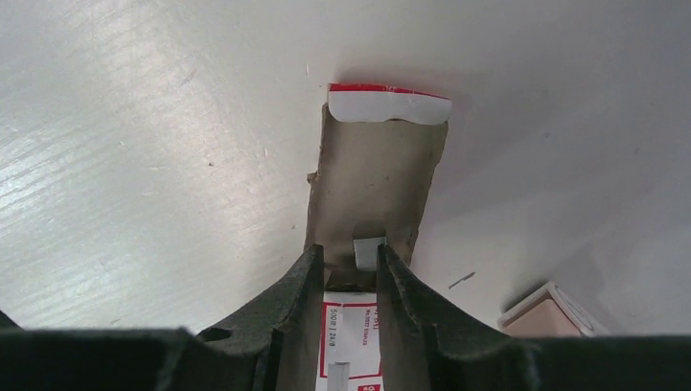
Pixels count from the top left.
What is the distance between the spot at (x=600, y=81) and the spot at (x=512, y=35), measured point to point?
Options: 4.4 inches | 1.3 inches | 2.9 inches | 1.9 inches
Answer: 1.3 inches
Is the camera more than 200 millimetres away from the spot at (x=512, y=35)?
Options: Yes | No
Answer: No
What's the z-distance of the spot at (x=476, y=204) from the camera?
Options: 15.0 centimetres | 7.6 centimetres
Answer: 15.0 centimetres
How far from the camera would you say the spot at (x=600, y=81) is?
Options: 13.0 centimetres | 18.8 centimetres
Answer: 13.0 centimetres
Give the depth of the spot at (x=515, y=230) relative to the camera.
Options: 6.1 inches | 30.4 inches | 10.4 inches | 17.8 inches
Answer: 6.1 inches
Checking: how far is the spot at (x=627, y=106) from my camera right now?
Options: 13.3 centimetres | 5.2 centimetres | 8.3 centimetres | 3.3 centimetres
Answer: 13.3 centimetres
